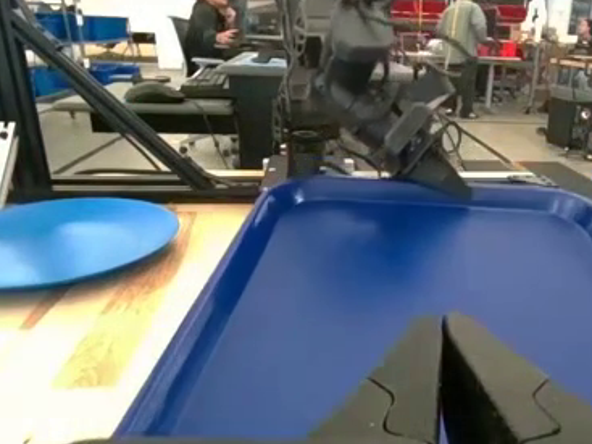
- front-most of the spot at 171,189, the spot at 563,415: the spot at 563,415
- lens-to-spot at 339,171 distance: 0.75 metres
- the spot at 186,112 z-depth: 1.11 metres
